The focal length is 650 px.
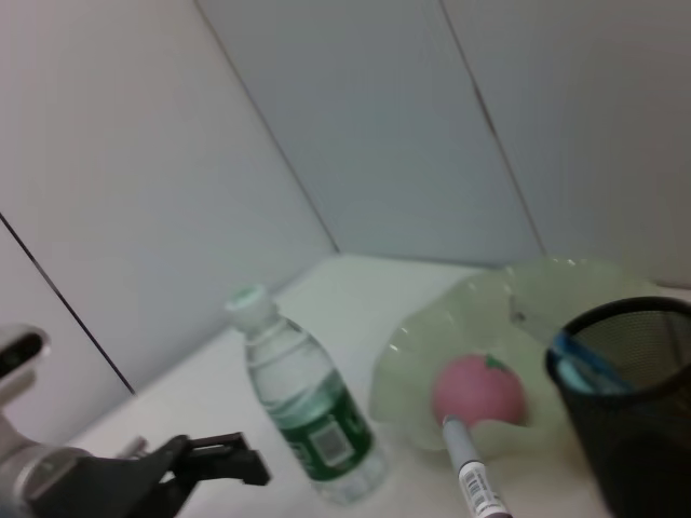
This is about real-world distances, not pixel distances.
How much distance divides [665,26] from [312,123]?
47.1 centimetres

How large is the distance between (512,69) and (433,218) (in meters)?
0.235

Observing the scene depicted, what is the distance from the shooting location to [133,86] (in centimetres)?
83.7

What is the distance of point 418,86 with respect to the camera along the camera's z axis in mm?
635

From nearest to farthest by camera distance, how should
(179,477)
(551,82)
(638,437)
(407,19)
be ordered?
1. (638,437)
2. (179,477)
3. (551,82)
4. (407,19)

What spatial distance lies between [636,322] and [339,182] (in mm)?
537

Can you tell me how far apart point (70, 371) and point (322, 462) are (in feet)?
1.692

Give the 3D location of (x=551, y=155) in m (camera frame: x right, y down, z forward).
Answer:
(0.169, -0.089, 0.559)

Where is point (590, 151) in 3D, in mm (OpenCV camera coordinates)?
(189, -87, 526)

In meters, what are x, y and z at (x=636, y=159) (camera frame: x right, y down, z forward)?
(0.214, -0.076, 0.497)

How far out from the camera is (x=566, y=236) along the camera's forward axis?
601 mm

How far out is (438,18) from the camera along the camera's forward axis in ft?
1.861

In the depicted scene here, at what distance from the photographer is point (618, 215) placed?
1.773 feet

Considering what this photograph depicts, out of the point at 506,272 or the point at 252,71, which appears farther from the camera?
the point at 252,71

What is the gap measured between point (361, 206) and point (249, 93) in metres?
0.224

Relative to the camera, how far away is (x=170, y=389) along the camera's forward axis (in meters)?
0.826

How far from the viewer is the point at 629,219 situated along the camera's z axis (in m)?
0.533

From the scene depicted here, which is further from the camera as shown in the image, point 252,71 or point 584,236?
point 252,71

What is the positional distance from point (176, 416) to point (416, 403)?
353mm

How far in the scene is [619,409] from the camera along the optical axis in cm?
31.7

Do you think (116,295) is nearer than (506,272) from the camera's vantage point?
No

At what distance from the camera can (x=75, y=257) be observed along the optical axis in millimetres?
836

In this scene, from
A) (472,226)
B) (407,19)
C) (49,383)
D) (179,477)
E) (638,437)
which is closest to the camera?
(638,437)
